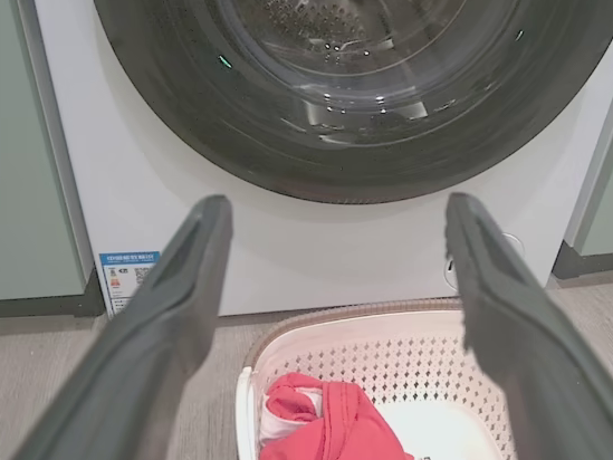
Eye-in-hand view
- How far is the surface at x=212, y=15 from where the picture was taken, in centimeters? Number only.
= 49.4
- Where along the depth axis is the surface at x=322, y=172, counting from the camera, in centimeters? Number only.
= 57.1
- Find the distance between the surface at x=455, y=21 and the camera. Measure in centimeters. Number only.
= 53.3
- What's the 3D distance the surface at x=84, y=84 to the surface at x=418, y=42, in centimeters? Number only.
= 33.2
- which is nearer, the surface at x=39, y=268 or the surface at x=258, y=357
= surface at x=258, y=357
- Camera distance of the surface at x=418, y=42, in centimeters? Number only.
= 54.8
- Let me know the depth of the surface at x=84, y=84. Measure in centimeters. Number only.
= 52.7
